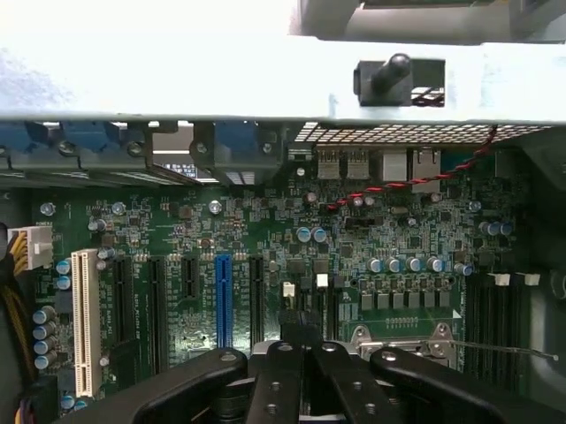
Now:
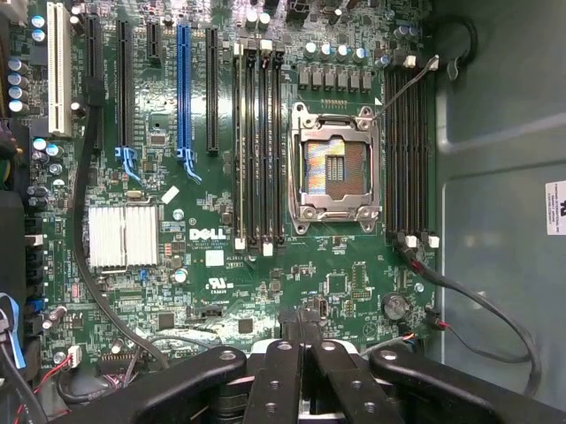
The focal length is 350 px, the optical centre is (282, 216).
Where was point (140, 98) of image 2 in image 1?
[175, 334]
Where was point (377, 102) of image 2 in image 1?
[455, 315]
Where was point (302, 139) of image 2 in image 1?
hidden
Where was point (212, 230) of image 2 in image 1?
out of view
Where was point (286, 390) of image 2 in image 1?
on the gripper
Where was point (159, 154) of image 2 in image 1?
hidden
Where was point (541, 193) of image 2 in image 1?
out of view
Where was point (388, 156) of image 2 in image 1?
hidden
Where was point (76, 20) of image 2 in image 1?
[103, 266]
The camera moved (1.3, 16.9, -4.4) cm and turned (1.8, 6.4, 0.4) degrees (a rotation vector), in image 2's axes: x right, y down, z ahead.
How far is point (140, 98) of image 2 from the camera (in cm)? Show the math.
In image 1: (175, 334)
Lens distortion: small
With the camera's turn undone = (175, 334) rotated by (-1.8, -6.4, -0.4) degrees = (130, 353)
Parallax in y = 353 - 98 = 255 px
Pixels from centre = 353 - 216 = 137 px
Depth = (focal length * move down - pixels from centre * move ahead) / parallax = (350 * 16.9 - 137 * (-4.4)) / 255 = (5915 - (-602.8)) / 255 = 6517.8 / 255 = 25.6 cm
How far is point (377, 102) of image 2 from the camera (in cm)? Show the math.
In image 1: (455, 315)
Lens distortion: small
With the camera's turn undone = (455, 315) rotated by (-1.8, -6.4, -0.4) degrees = (411, 321)
Parallax in y = 321 - 102 = 219 px
Pixels from centre = 321 - 216 = 105 px
Depth = (focal length * move down - pixels from centre * move ahead) / parallax = (350 * 16.9 - 105 * (-4.4)) / 219 = (5915 - (-462)) / 219 = 6377 / 219 = 29.1 cm
